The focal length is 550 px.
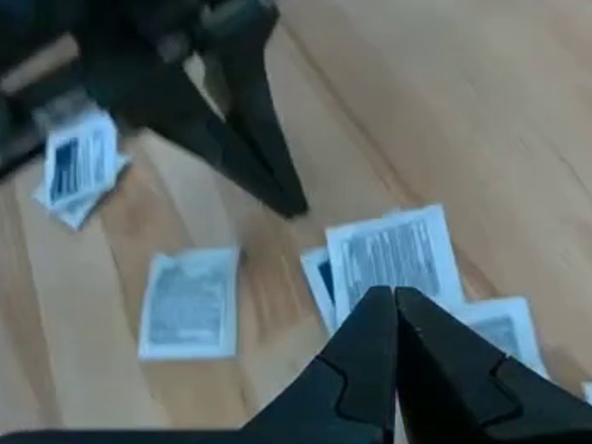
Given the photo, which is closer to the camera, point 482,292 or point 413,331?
point 413,331

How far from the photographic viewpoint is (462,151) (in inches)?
9.30

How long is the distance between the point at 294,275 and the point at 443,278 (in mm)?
65

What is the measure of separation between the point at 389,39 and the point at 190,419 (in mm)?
204

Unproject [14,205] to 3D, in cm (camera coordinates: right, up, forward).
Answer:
(-16.2, 0.9, 33.7)

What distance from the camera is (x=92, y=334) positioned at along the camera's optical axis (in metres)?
0.272

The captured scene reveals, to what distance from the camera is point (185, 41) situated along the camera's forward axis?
203 mm

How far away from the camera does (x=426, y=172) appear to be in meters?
0.239

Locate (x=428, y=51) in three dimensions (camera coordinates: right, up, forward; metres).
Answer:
(0.066, 0.084, 0.268)

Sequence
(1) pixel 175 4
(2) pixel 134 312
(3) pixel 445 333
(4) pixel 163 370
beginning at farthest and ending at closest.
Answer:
1. (2) pixel 134 312
2. (4) pixel 163 370
3. (1) pixel 175 4
4. (3) pixel 445 333

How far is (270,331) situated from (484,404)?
177 mm

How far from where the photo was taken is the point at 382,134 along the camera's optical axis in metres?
0.257

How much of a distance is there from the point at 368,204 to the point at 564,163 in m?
0.083

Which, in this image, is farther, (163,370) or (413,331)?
(163,370)

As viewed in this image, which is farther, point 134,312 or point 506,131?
point 134,312

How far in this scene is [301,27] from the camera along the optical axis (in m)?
0.311

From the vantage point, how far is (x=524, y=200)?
21.5cm

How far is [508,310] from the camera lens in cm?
19.8

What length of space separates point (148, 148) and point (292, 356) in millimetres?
152

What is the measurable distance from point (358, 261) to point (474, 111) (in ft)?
0.284

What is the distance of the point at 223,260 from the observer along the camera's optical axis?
259mm

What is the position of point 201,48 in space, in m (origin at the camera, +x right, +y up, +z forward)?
(-0.033, 0.062, 0.202)

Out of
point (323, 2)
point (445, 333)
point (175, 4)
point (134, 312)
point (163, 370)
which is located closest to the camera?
point (445, 333)
